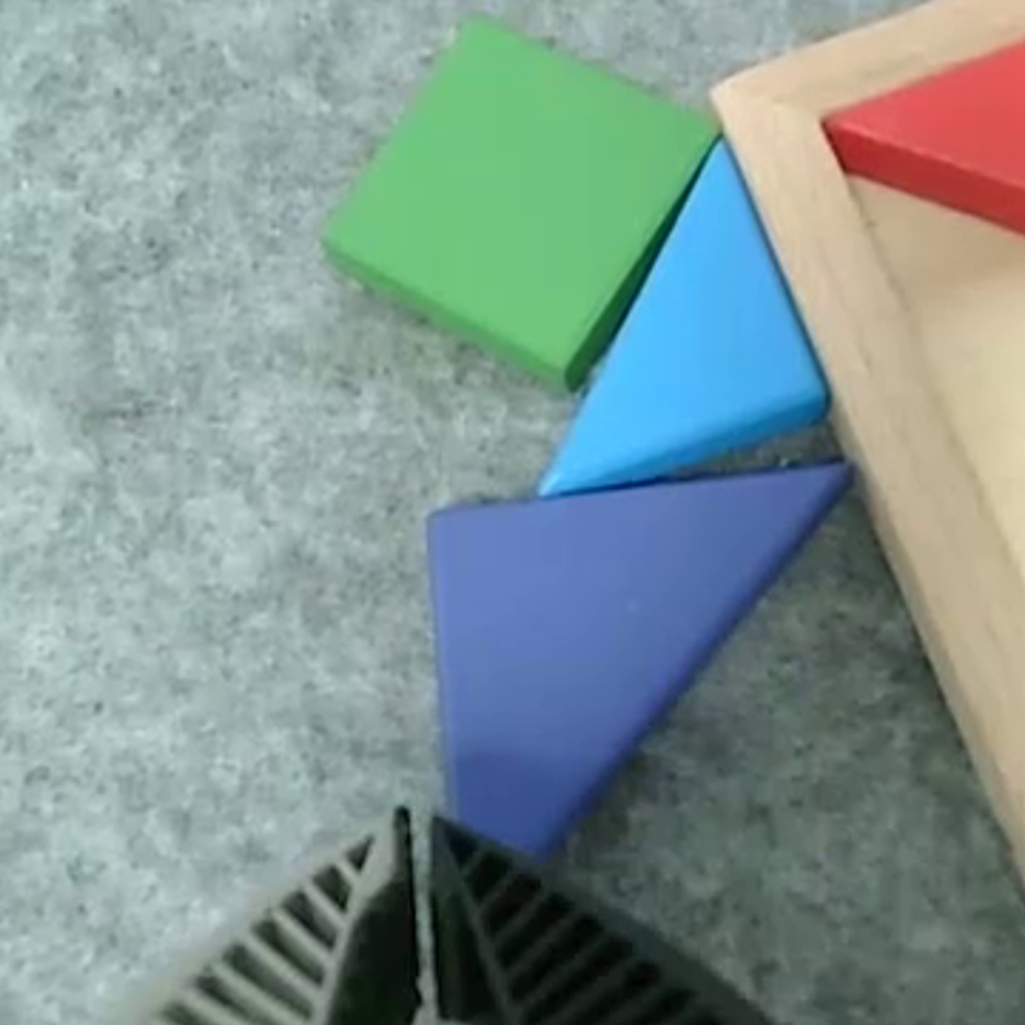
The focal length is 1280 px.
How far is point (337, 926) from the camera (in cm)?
10.7
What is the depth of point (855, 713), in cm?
14.1
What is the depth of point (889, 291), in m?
0.142
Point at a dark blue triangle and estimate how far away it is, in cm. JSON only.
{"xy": [585, 607], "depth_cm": 13.9}
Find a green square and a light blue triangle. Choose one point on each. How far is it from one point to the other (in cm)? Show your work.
Green square: at (516, 200), depth ≈ 15.0 cm
Light blue triangle: at (713, 371), depth ≈ 14.3 cm
Offset in the image plane ≈ 3.1 cm
Depth offset = 15.0 − 14.3 = 0.7 cm
Total distance = √(offset in the image plane² + depth offset²) = √(3.1² + 0.7²) = 3.2 cm
